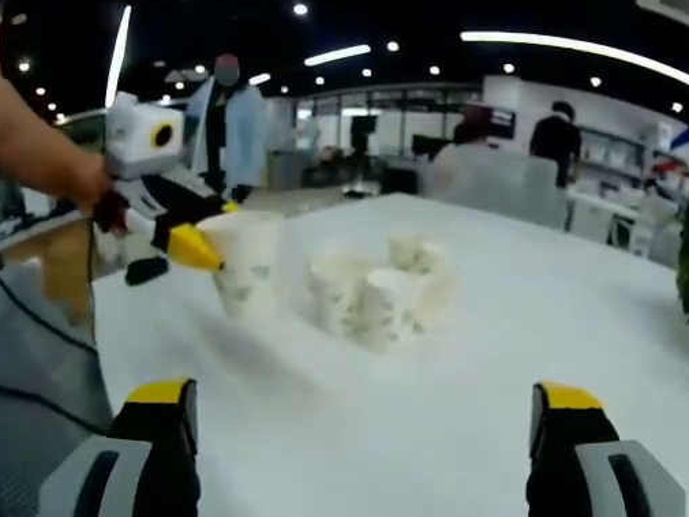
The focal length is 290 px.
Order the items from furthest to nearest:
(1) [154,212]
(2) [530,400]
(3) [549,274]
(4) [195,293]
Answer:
(3) [549,274], (4) [195,293], (2) [530,400], (1) [154,212]

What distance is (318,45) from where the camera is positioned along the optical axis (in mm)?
3798

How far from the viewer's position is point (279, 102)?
517.1cm

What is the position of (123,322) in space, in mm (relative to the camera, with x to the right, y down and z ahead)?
(-340, 97, 341)

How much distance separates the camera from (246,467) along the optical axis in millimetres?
180

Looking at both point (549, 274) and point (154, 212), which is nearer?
point (154, 212)

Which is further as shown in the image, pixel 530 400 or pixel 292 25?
pixel 292 25

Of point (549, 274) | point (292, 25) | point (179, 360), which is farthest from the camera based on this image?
point (292, 25)

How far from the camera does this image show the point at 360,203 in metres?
1.047

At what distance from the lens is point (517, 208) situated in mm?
976

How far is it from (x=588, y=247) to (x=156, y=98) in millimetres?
6843

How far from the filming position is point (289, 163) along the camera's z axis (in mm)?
5184

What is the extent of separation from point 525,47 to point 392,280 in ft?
16.569

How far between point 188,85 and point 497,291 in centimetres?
651.1

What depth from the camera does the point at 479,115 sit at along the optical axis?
8.186ft

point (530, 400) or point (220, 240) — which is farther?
point (530, 400)

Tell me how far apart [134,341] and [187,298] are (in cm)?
12.9

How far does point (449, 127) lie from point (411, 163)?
49.71 inches

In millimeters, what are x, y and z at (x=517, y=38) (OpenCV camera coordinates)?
(1964, -2572, 2169)

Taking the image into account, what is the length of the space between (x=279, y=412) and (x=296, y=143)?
19.299 feet

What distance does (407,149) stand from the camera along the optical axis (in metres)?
5.211

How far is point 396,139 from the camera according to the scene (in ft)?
17.207

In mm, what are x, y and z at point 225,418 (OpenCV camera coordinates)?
(-113, 149, 225)
